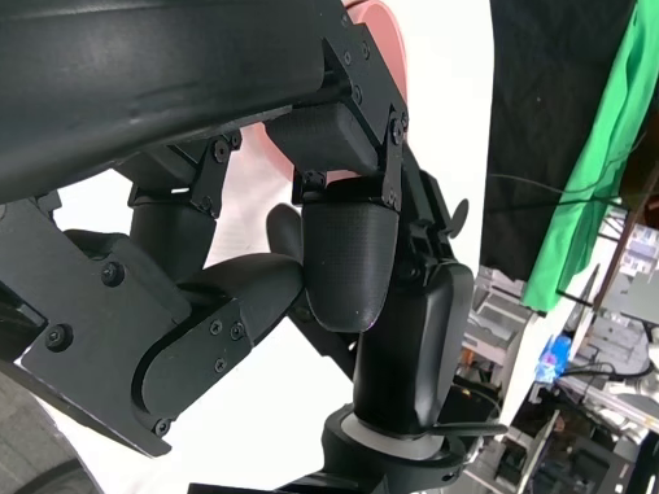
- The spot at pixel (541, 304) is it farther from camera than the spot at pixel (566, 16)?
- yes
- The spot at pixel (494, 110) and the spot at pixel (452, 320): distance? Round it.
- 68 cm
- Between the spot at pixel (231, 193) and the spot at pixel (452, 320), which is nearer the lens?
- the spot at pixel (452, 320)
